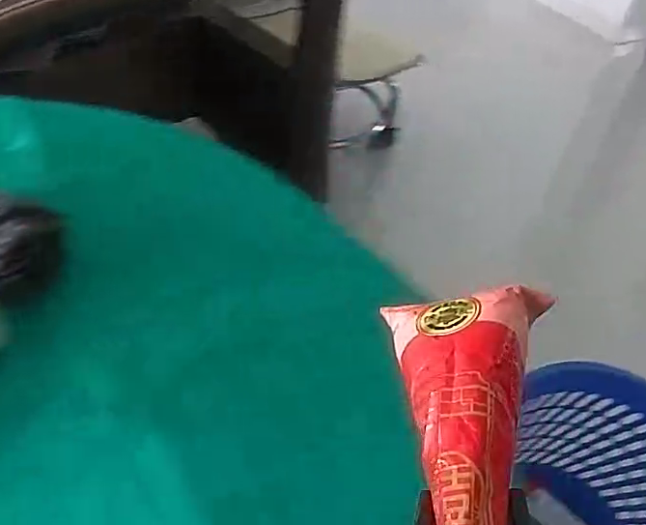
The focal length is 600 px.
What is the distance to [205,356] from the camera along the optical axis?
232 millimetres

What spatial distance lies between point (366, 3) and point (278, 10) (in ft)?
3.261

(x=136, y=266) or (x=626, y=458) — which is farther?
(x=626, y=458)

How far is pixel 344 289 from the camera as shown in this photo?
0.264 m

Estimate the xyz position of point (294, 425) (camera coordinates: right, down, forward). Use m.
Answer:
(-0.012, 0.059, 0.212)

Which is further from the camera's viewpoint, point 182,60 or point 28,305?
point 182,60

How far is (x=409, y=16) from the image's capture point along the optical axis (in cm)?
174.4

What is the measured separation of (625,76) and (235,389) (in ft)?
6.294

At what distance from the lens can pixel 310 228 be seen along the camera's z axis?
0.959ft

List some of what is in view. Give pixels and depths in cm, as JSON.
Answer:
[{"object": "red wrapper", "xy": [464, 457], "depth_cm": 10.6}]

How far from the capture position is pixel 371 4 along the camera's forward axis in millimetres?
1783

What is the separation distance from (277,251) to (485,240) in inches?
30.72

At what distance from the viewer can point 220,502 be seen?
18.9cm

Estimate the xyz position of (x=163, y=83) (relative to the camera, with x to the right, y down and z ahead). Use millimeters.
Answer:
(-273, -297, 930)

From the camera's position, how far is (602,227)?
1.081m

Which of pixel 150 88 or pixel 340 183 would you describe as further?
pixel 340 183

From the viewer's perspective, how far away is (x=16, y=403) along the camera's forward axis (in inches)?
8.27

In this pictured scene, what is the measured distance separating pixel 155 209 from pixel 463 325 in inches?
7.95
